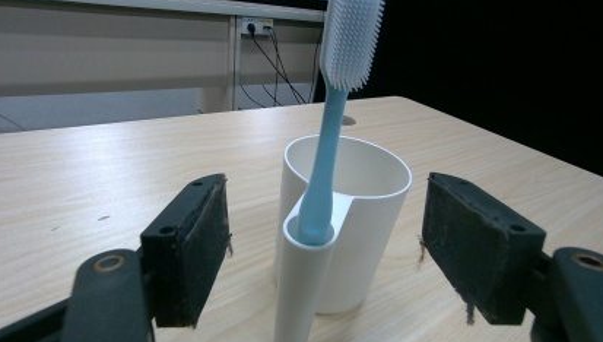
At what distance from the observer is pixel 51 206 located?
258mm

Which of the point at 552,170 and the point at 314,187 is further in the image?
the point at 552,170

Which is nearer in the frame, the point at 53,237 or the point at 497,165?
the point at 53,237

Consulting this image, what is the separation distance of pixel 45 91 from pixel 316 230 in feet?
5.04

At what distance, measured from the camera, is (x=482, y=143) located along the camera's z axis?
0.53m

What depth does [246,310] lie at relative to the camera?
20.2 cm

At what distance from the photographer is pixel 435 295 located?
23.4 cm

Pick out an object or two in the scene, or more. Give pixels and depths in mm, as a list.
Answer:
- light blue toothbrush (324,164): 104 mm

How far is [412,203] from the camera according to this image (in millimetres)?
337

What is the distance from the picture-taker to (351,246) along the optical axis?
0.557 feet

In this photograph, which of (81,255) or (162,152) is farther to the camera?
(162,152)

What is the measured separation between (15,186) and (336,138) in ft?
1.03

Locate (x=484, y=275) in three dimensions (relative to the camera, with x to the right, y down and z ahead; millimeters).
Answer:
(42, 24, 73)

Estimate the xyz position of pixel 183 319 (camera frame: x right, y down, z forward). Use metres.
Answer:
(-0.027, 0.034, 0.072)

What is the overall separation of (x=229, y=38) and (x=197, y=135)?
4.243ft

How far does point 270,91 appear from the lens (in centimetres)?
187.0

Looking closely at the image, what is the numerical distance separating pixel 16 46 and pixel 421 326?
59.53 inches

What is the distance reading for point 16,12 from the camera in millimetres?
1071
